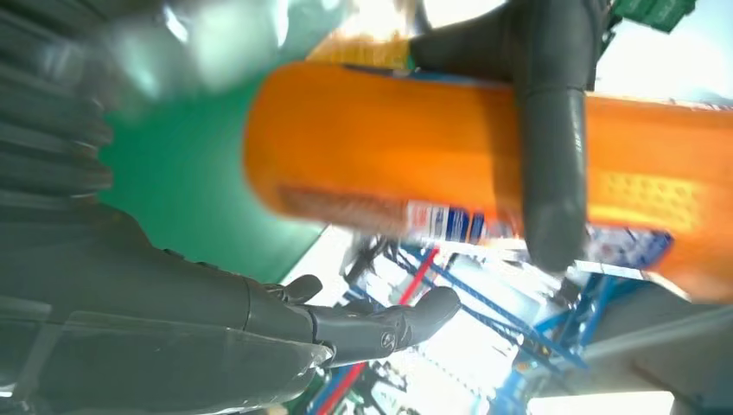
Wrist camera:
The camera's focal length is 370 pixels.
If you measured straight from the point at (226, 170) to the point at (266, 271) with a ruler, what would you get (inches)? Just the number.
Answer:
12.7
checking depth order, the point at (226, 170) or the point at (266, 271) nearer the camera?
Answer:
point at (226, 170)
